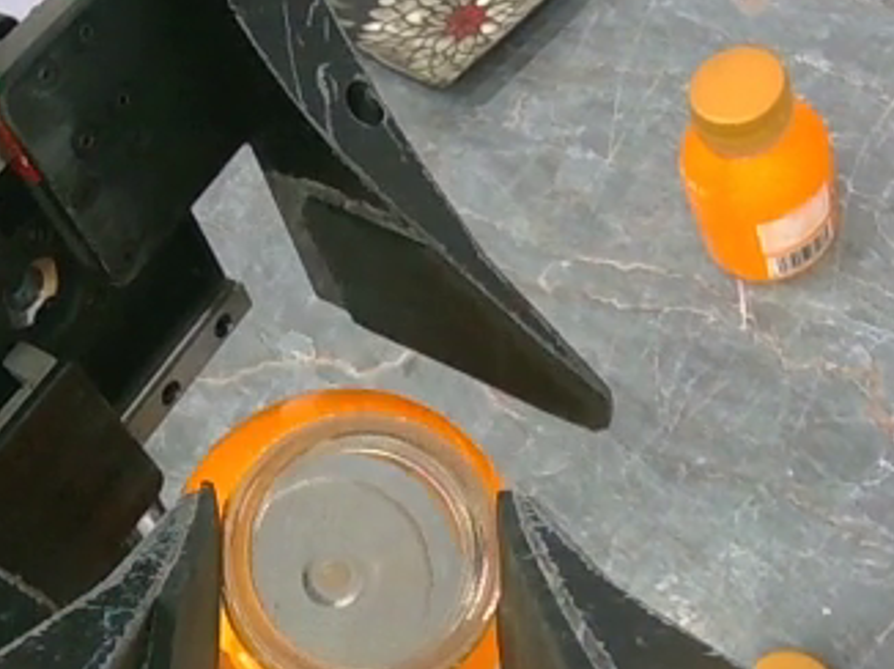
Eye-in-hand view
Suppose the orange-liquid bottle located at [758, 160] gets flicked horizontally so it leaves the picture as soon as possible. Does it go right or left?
right
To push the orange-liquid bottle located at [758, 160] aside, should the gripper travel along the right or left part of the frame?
right
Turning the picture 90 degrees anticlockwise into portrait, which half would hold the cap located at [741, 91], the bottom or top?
top
